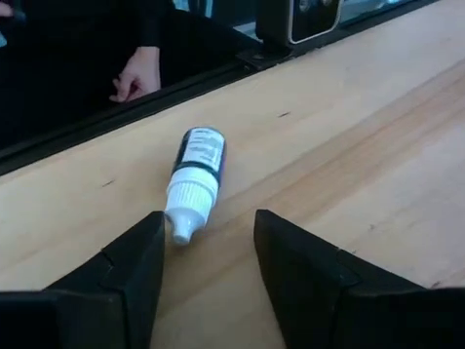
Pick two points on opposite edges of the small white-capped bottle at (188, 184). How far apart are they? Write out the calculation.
Physical size ≈ 1.6 cm
Opposite edges: (172, 179), (218, 193)
Apparent size = √((218 − 172)² + (193 − 179)²) = 48 px
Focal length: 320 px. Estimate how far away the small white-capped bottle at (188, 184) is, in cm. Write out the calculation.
Distance from the camera = focal length × physical size ÷ apparent size = 320 × 1.6 ÷ 48 = 10.7 cm
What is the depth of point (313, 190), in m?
0.12
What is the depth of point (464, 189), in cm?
12.0
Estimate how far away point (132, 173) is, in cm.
13.9
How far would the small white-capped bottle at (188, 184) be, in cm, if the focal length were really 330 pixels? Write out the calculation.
Distance from the camera = focal length × physical size ÷ apparent size = 330 × 1.6 ÷ 48 = 11.0 cm
